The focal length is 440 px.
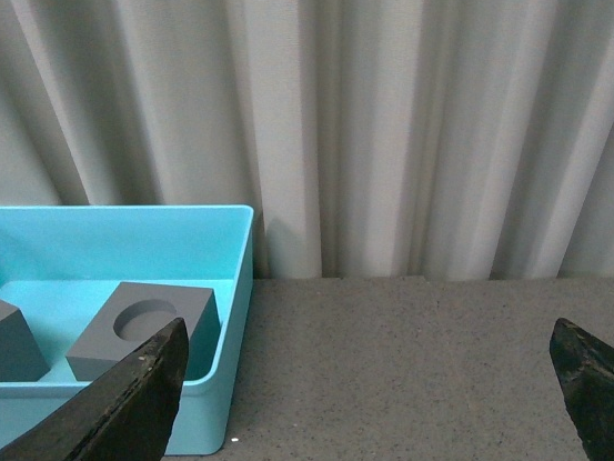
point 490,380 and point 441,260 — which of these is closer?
point 490,380

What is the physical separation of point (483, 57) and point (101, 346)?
441 millimetres

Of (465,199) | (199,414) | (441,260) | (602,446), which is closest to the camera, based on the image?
(602,446)

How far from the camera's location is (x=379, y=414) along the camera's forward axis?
38.7 cm

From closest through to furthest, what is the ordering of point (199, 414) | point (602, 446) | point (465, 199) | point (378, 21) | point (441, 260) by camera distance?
point (602, 446)
point (199, 414)
point (378, 21)
point (465, 199)
point (441, 260)

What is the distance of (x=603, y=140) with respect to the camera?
0.447 m

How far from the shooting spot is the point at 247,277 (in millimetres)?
477

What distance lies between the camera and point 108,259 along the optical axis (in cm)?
53.8

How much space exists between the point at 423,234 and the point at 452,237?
3.6 cm

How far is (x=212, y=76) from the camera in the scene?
1.484 feet

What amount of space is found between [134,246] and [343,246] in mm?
254

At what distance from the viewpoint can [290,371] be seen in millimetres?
432

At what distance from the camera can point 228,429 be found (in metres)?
0.380

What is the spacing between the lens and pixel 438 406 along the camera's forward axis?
1.290 feet

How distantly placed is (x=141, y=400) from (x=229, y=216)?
433mm

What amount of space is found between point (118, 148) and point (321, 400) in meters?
0.352

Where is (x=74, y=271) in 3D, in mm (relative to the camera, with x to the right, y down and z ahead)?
(-283, 50, 548)

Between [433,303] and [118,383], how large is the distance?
47.7 cm

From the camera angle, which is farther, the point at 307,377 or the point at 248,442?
the point at 307,377

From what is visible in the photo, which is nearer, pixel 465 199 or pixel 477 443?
pixel 477 443

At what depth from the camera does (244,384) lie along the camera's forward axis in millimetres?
419

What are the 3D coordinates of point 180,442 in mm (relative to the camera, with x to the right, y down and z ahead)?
(-98, 164, 343)

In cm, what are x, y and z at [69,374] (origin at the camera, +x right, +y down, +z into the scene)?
(-22.8, 13.9, 43.0)
